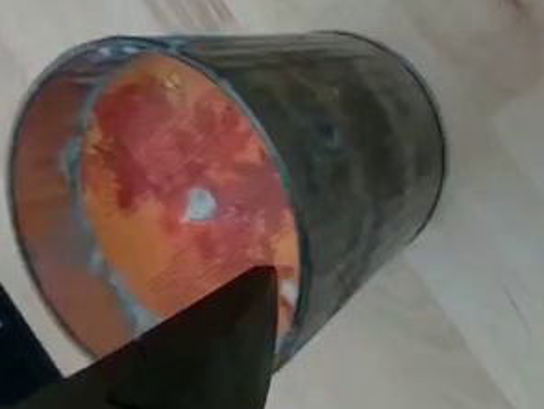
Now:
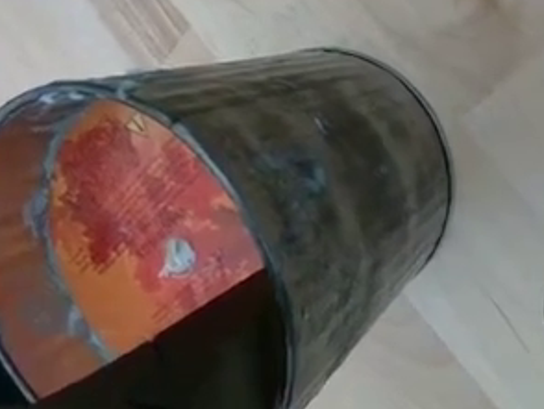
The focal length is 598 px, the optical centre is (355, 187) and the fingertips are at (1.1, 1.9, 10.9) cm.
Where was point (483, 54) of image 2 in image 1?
[513, 60]
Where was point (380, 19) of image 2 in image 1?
[418, 22]
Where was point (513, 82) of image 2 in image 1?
[539, 86]
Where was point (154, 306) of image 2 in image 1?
[173, 249]
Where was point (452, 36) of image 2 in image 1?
[484, 41]
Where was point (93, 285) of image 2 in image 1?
[117, 229]
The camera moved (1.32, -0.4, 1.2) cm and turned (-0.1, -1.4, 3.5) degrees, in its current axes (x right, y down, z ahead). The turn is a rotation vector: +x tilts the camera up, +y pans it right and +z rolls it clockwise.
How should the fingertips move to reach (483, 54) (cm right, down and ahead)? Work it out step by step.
Match in image 1: (513, 60)
Lens distortion: small
Without the rotation = (513, 60) rotated by (0.1, 1.4, -3.5) degrees = (521, 48)
Disparity in x = 521 - 483 = 38 px
Pixels from centre = 521 - 355 = 166 px
Depth = (focal length * move right - pixels from centre * move ahead) / disparity = (598 * 1.32 - 166 * 1.2) / 38 = (789.36 - 199.2) / 38 = 590.16 / 38 = 15.5 cm
Right of the camera = (x - centre x) * depth / focal length = (483 - 355) * 15.5 / 598 = 3.3 cm
Down from the camera = (y - centre y) * depth / focal length = (54 - 187) * 15.5 / 598 = -3.4 cm
Offset = (right, down, depth) - fingertips = (3.3, -3.4, 15.5) - (1.1, 1.9, 10.9) = (2.2, -5.3, 4.6) cm
If I closed now, would that point be between the fingertips? no
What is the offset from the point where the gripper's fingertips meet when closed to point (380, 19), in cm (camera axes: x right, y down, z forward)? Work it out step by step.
Match in image 1: (418, 22)
Lens distortion: small
Without the rotation = (418, 22) rotated by (0.1, 1.4, -3.5) degrees = (423, 16)
Disparity in x = 423 - 380 = 43 px
Pixels from centre = 423 - 355 = 68 px
Depth = (focal length * move right - pixels from centre * move ahead) / disparity = (598 * 1.32 - 68 * 1.2) / 43 = (789.36 - 81.6) / 43 = 707.76 / 43 = 16.5 cm
Right of the camera = (x - centre x) * depth / focal length = (380 - 355) * 16.5 / 598 = 0.7 cm
Down from the camera = (y - centre y) * depth / focal length = (19 - 187) * 16.5 / 598 = -4.6 cm
Offset = (right, down, depth) - fingertips = (0.7, -4.6, 16.5) - (1.1, 1.9, 10.9) = (-0.4, -6.5, 5.6) cm
If I closed now, would that point be between the fingertips? no
